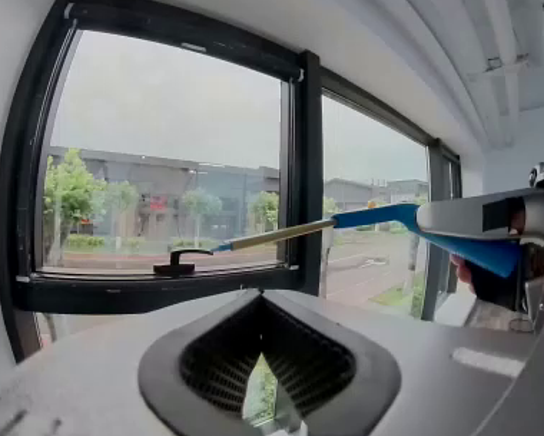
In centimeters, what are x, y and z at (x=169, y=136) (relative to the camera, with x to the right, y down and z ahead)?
(-32.7, -25.4, 61.0)

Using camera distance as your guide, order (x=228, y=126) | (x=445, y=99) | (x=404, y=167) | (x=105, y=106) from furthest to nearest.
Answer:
(x=404, y=167), (x=445, y=99), (x=228, y=126), (x=105, y=106)

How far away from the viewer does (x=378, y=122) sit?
3.928 feet

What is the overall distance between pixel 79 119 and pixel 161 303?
1.938 feet

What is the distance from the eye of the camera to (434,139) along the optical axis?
1682mm

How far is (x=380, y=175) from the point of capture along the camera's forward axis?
123.4cm

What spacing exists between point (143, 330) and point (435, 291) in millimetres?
2398

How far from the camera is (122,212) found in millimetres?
558

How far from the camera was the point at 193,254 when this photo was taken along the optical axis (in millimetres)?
653

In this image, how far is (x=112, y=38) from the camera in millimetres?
441

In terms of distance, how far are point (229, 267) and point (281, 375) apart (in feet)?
2.091

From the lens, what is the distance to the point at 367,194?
1.156m

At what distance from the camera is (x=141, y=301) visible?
523mm

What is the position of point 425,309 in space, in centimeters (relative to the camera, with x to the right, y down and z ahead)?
(147.3, 90.7, 182.8)

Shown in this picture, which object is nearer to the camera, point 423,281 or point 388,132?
point 388,132

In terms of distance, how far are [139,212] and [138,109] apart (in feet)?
1.067

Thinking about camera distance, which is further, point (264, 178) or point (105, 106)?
point (264, 178)

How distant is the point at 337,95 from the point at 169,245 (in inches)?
38.99

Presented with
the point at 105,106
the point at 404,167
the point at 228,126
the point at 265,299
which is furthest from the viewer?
the point at 404,167

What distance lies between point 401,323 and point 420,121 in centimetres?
179.8

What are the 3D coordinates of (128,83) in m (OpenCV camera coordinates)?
(-0.451, -0.411, 0.511)

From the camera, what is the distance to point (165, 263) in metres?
0.618

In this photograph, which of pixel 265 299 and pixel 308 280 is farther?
pixel 308 280
